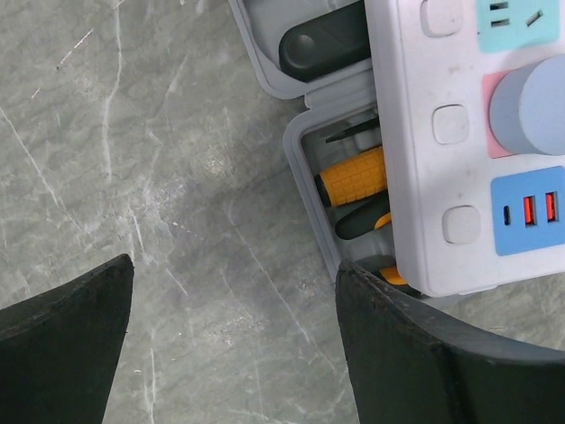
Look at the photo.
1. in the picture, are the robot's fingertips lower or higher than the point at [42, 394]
The robot's fingertips are higher in the picture.
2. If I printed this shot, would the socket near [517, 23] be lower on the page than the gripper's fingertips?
No.
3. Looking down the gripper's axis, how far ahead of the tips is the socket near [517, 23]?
About 0.076 m, forward only.
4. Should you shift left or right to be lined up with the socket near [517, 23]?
Easy: right.
